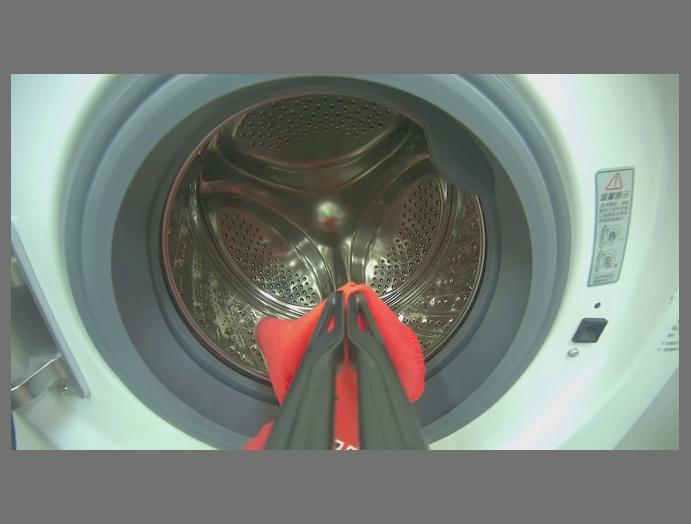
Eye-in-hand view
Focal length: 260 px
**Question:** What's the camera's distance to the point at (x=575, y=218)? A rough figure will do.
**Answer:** 5 inches

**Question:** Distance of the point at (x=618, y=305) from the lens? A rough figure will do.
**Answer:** 6 inches

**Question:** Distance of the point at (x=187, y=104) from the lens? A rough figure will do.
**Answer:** 4 inches

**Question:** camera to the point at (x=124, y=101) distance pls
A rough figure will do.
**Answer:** 4 inches

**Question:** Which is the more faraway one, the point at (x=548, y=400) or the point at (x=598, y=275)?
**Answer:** the point at (x=548, y=400)

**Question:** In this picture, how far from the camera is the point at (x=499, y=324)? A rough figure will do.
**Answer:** 7 inches

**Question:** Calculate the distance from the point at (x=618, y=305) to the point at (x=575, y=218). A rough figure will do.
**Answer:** 3 inches

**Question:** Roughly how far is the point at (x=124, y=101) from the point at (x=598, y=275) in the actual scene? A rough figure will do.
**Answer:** 10 inches

